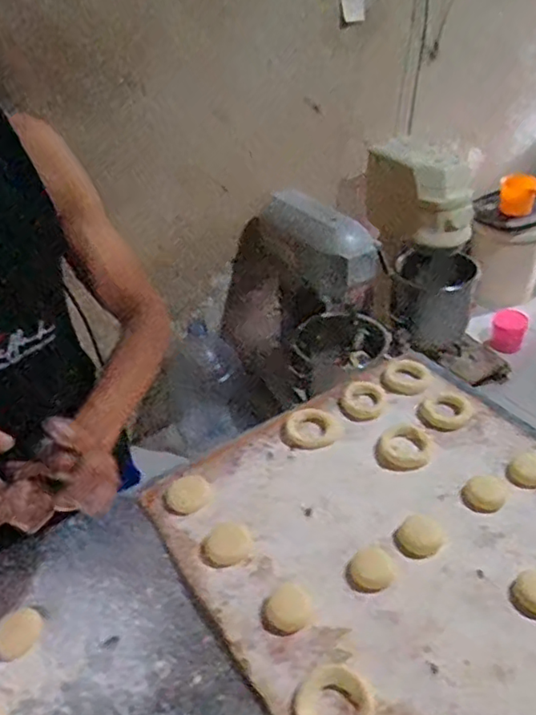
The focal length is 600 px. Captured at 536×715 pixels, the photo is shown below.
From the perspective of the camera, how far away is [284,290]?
1.865m

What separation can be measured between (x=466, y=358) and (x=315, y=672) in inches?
72.66

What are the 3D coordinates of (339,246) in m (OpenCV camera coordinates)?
(0.198, -0.308, 1.658)

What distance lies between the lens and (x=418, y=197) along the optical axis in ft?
5.954

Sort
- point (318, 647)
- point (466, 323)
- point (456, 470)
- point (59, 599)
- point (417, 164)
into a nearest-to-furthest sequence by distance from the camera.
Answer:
point (318, 647) < point (59, 599) < point (456, 470) < point (417, 164) < point (466, 323)

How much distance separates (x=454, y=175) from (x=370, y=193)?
402 mm

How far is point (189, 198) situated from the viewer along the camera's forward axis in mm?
1892

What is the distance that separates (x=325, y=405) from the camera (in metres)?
0.778

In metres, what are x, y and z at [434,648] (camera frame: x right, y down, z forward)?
(0.149, 0.259, 0.537)

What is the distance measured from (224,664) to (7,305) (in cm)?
42.5

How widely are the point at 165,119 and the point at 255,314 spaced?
0.683 m

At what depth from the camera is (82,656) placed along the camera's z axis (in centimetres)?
56.4

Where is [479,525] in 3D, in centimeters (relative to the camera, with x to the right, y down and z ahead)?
(22.1, 17.5, 62.6)

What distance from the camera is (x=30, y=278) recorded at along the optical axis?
659 millimetres

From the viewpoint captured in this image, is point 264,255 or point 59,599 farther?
point 264,255

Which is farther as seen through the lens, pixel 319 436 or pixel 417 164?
pixel 417 164

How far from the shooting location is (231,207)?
1828mm

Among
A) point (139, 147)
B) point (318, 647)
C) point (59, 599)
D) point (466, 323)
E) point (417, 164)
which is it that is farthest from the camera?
point (466, 323)

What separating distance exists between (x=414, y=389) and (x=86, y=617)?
0.471 meters

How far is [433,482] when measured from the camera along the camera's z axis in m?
0.680

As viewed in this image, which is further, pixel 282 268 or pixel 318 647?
pixel 282 268

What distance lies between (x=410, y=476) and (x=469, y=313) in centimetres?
156.7

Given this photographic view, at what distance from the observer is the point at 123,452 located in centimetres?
94.5
